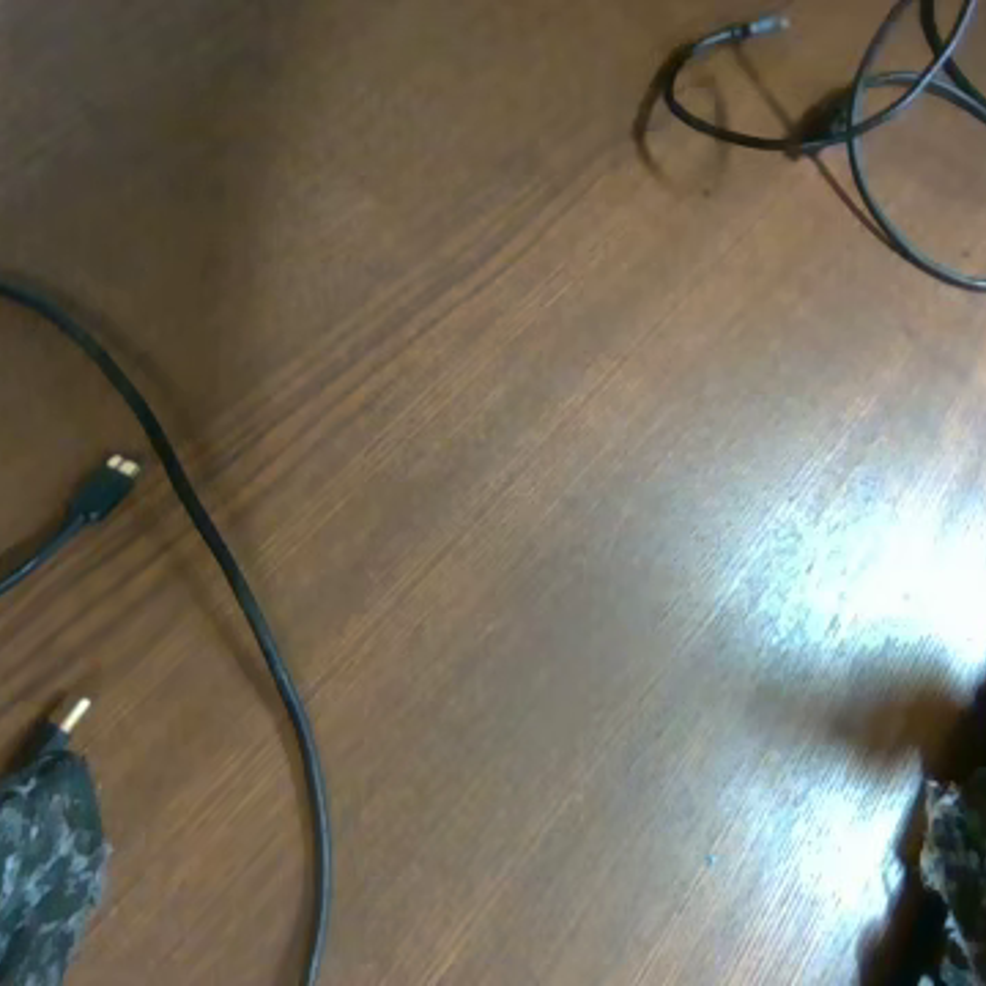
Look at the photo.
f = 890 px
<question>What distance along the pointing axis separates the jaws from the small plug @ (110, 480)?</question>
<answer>23.6 cm more.</answer>
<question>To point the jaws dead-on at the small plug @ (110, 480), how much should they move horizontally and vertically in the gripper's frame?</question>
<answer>You'd move 16.5 cm to the left and 7.2 cm down.</answer>
